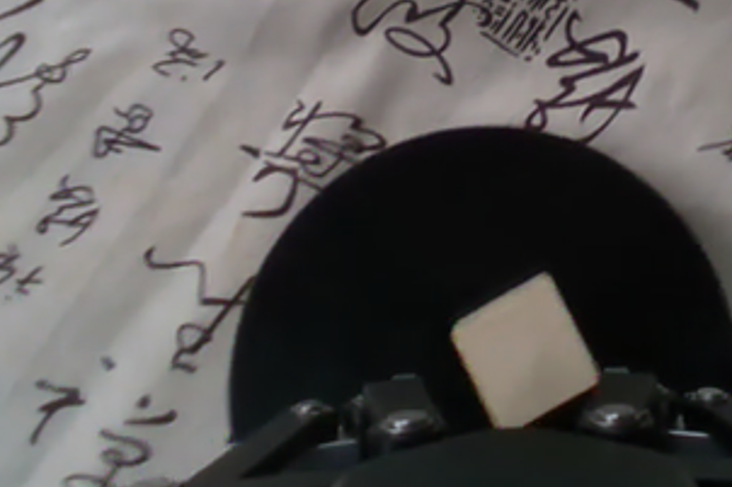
In reality, the cube located at (524, 350) is 3cm wide.
From where the picture was taken, the scale located at (403, 272) is about 32cm away.
